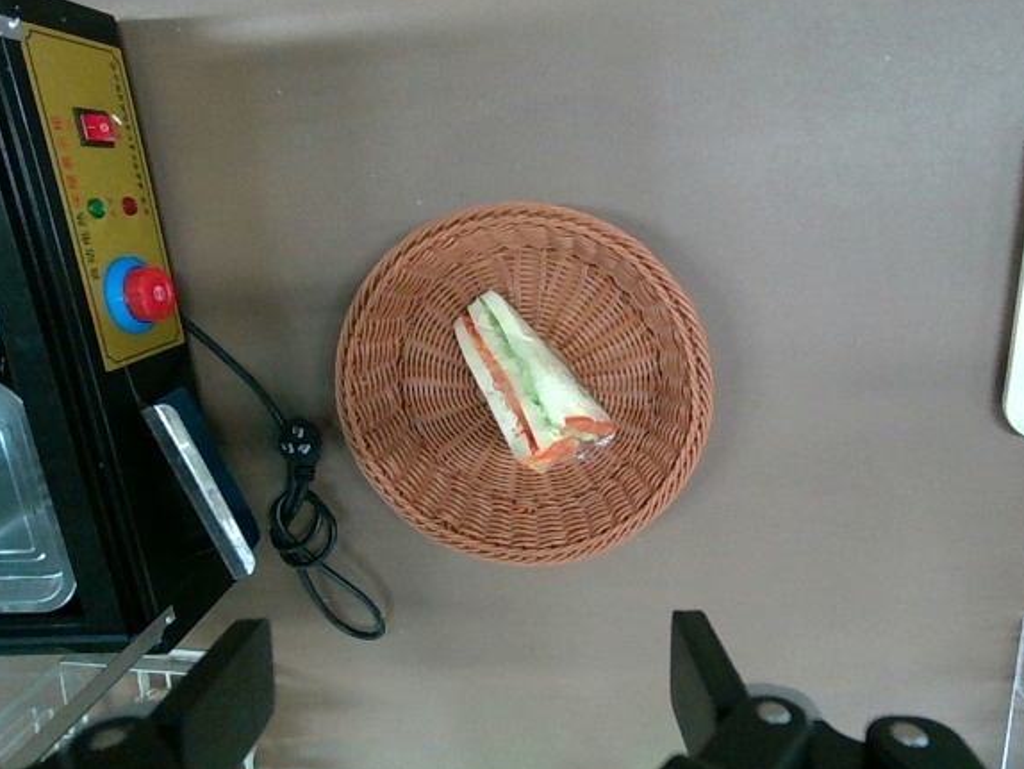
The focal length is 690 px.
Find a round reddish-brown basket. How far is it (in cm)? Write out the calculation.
Position in the image: (587, 286)
Edges: (336, 383), (710, 383)
Apparent size = 710 - 336 = 374 px
Real size ~ 29.0 cm
Distance = focal length * real size / apparent size = 690 * 29.0 / 374 = 53.5 cm
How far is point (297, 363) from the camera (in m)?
0.596
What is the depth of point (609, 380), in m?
0.566
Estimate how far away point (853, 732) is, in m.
0.659
